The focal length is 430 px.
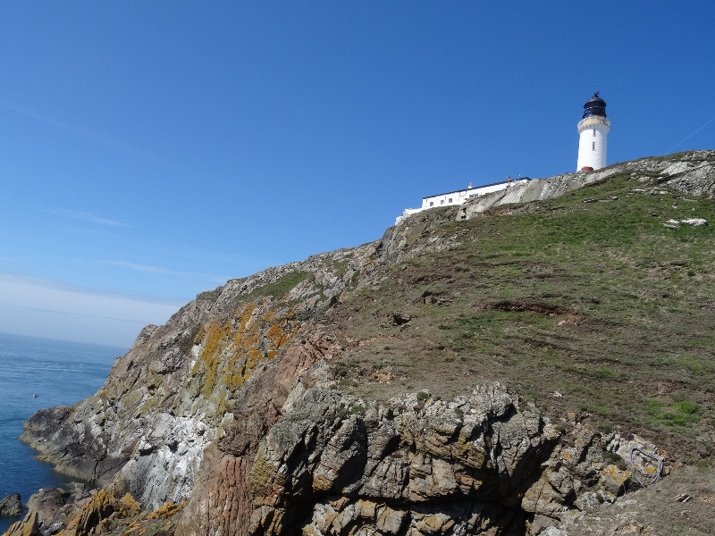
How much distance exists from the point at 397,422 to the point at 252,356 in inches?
1105

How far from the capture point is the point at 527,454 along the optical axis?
44.5 ft

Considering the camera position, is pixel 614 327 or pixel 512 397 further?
pixel 614 327

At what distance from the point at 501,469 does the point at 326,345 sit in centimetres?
989

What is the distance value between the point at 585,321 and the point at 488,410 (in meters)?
9.24

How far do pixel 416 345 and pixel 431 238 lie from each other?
15.9 metres

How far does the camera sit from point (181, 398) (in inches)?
1831

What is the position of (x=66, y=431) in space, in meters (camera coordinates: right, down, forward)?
(-42.29, 23.71, 62.00)

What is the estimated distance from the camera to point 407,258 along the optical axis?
3250cm

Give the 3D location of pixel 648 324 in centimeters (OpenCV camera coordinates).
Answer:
(1362, 266, 1997)

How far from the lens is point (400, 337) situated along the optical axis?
2084cm

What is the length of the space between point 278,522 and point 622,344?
1584 centimetres

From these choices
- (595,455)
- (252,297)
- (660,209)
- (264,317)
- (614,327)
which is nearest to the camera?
(595,455)

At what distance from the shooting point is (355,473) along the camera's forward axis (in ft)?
46.8

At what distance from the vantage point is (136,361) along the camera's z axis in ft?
209

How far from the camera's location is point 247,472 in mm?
16281

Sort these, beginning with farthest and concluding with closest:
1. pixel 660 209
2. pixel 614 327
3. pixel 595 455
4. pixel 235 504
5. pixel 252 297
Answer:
pixel 252 297
pixel 660 209
pixel 614 327
pixel 235 504
pixel 595 455

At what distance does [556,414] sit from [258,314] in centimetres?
3883

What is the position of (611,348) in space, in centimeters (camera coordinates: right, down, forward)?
(1103, 351, 1850)

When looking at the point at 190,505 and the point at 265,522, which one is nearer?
the point at 265,522

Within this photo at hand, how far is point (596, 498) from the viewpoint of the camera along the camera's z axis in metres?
12.7

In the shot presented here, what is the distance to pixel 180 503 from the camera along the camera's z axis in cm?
3119
